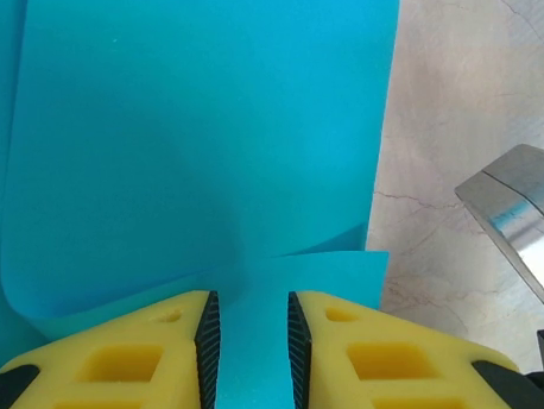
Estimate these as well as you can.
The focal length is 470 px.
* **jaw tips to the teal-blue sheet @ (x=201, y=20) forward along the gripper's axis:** 2.1 centimetres
